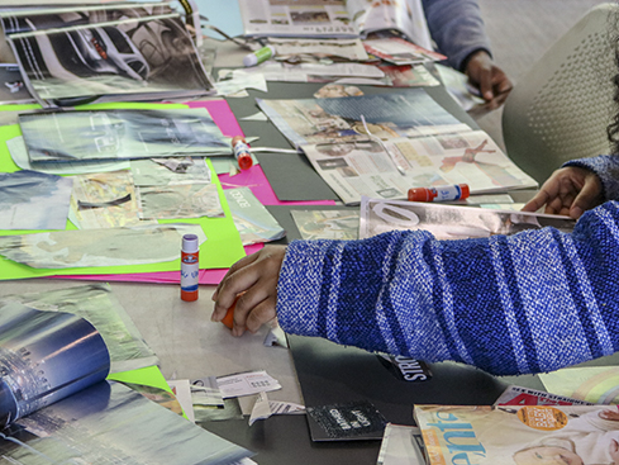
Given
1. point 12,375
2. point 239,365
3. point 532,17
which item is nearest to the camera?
point 12,375

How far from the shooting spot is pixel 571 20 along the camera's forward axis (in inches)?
181

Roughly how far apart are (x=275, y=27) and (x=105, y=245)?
988mm

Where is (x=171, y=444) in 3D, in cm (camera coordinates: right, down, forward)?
(-13, 19, 75)

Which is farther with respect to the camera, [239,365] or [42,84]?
[42,84]

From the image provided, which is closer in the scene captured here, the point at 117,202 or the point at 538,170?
the point at 117,202

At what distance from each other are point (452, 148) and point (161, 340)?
2.42 feet

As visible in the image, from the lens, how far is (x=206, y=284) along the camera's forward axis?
41.8 inches

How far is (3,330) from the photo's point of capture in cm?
83

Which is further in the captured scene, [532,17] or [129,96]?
[532,17]

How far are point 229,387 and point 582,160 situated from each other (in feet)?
2.48

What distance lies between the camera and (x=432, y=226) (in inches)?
45.7

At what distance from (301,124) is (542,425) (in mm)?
861

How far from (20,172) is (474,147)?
0.78 metres

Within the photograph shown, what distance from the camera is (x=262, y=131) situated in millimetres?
1504

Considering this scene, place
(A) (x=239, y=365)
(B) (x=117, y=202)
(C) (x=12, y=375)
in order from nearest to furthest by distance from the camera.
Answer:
(C) (x=12, y=375), (A) (x=239, y=365), (B) (x=117, y=202)

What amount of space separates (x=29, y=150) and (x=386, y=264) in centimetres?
73

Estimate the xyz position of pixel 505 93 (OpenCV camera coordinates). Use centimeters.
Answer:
(46, -33, 196)

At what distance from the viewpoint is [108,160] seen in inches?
52.5

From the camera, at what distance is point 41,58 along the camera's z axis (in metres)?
1.59

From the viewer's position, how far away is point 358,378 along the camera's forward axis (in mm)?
908

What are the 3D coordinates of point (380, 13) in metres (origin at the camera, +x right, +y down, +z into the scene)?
(0.17, -0.52, 1.95)

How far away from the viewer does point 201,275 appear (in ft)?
3.51
